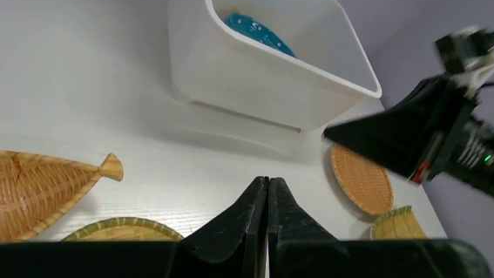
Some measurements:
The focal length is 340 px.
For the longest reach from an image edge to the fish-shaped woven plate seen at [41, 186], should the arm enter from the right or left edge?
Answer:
Right
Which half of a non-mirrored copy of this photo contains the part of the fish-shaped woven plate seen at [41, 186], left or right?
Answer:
Left
